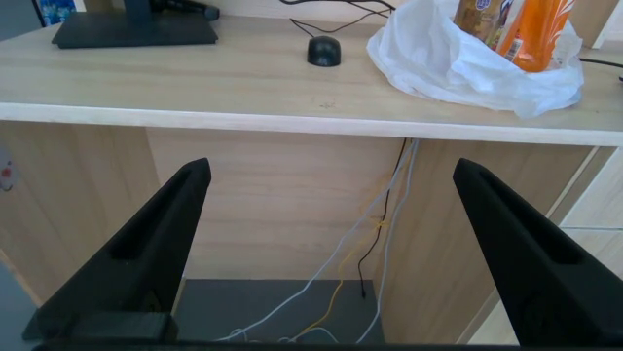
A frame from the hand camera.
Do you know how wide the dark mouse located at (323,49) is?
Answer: around 46 millimetres
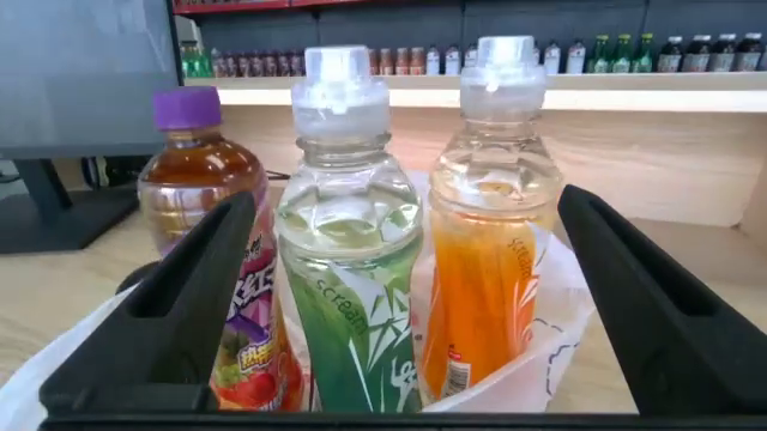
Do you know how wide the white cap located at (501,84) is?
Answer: around 36 millimetres
